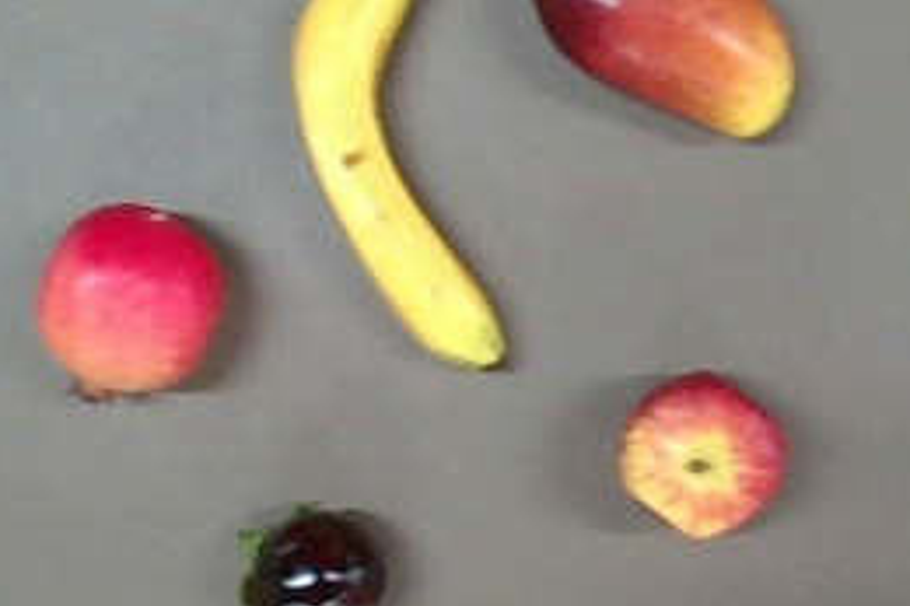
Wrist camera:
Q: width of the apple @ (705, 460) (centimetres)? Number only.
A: 6.8
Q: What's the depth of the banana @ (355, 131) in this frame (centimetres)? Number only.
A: 56.8
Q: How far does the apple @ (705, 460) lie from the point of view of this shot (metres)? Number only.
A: 0.557
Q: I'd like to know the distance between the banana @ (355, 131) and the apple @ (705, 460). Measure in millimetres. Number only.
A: 201
